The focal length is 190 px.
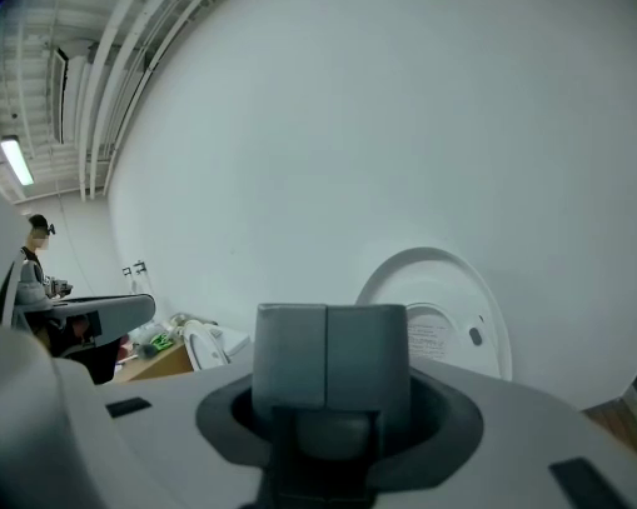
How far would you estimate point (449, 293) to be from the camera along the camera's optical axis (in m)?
0.34

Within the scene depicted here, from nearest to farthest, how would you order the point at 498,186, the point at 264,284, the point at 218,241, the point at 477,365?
1. the point at 477,365
2. the point at 498,186
3. the point at 264,284
4. the point at 218,241

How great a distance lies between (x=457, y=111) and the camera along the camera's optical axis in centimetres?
31.7

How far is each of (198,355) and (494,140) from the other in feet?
4.31

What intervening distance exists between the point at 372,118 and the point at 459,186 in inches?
11.15

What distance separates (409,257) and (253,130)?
0.66m

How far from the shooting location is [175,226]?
38.07 inches

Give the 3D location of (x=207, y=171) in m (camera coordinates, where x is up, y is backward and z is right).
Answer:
(0.361, -0.754, -0.497)

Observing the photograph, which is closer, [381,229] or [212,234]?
[381,229]

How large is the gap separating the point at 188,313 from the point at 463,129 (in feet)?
5.40

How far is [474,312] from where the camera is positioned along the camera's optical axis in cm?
30.5

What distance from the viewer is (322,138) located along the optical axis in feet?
1.62

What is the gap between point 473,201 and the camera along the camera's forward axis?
0.35m

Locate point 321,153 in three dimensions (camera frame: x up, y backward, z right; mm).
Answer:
(289, -506, 2)

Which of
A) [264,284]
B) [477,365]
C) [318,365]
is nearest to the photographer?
[318,365]

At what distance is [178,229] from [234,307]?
0.56 m

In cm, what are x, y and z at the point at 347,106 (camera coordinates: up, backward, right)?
(40.6, -44.0, 6.8)

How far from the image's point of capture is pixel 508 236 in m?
0.32

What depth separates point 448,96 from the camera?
0.32 meters

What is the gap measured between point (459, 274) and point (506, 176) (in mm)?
265

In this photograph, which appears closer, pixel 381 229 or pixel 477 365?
pixel 477 365

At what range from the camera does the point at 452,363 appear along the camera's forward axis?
0.35 metres

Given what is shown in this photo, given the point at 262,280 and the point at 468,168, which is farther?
the point at 262,280
